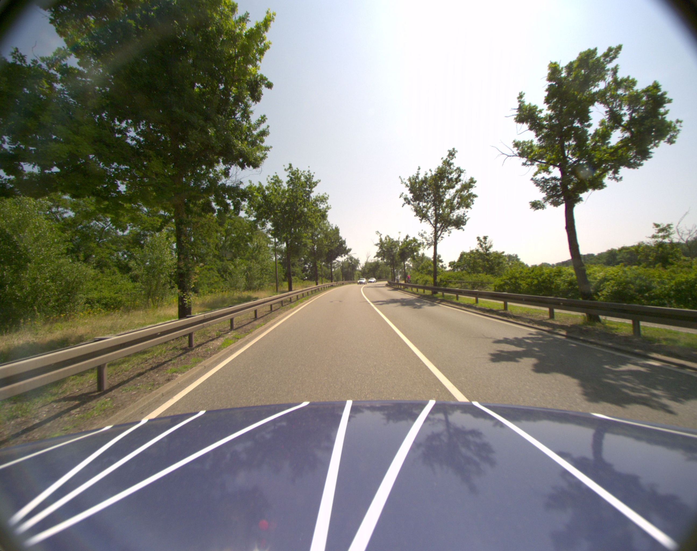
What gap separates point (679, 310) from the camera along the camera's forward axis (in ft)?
22.9

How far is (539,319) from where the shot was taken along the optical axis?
8008 mm

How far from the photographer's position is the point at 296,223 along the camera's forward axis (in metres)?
16.3

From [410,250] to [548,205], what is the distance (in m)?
22.4

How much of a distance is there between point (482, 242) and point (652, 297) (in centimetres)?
1624

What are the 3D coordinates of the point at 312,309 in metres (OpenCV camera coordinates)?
(-1.97, 1.64, 12.89)

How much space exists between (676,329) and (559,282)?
8.20 m

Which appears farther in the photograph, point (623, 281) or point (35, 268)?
point (35, 268)

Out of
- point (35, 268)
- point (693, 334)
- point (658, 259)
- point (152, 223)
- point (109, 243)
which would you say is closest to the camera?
point (693, 334)

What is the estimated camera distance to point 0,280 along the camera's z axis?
8513 millimetres

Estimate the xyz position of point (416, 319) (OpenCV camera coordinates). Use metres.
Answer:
(2.59, 1.57, 9.42)

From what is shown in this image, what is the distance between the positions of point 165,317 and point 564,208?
1493 cm

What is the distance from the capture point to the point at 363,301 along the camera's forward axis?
16.6m

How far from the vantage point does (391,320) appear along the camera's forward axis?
30.6 ft

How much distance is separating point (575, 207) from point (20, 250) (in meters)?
17.7

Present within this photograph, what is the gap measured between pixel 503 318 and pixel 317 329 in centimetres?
626

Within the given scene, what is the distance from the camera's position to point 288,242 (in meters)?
18.2

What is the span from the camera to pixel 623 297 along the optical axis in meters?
8.44

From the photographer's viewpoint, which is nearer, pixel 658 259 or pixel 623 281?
pixel 623 281

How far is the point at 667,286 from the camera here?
7.69 m

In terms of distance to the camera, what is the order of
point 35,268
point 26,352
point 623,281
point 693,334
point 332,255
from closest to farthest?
point 693,334 → point 26,352 → point 623,281 → point 35,268 → point 332,255

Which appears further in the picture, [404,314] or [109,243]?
[109,243]

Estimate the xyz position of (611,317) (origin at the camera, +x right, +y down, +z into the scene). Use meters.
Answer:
(5.49, 0.81, 5.14)
